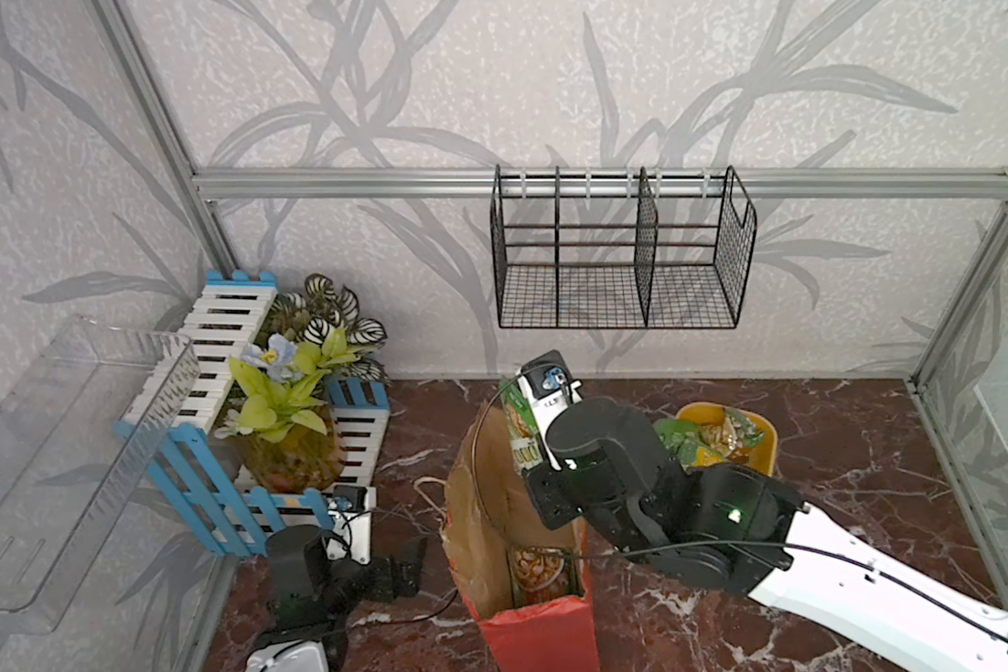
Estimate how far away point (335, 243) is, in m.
1.062
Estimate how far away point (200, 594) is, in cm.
101.4
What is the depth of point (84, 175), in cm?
78.4
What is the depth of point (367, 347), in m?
0.926
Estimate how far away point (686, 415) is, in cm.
109.9
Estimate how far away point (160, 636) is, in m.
0.924
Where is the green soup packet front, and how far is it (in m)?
(541, 573), 0.959 m
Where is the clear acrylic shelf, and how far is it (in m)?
(12, 530), 0.685 m
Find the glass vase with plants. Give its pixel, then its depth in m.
(314, 329), 0.899 m
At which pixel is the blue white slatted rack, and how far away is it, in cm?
(171, 432), 79.3 cm
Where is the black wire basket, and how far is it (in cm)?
(570, 250), 108.3 cm
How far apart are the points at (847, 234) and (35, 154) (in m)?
1.061
